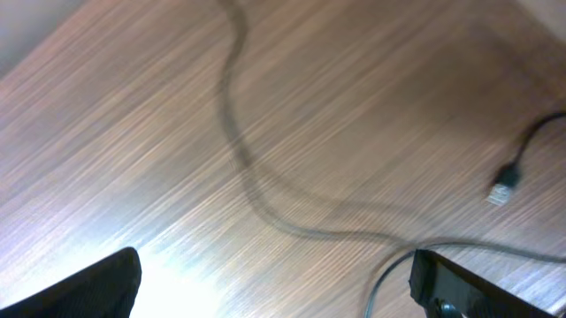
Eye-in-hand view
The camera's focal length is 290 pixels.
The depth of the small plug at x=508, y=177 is 24 cm.
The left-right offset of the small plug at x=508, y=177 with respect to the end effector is 19 cm to the right.
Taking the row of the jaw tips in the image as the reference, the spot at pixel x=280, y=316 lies below it.
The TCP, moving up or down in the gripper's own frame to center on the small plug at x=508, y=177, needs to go 4 cm down.
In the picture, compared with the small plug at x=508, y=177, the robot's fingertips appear lower.
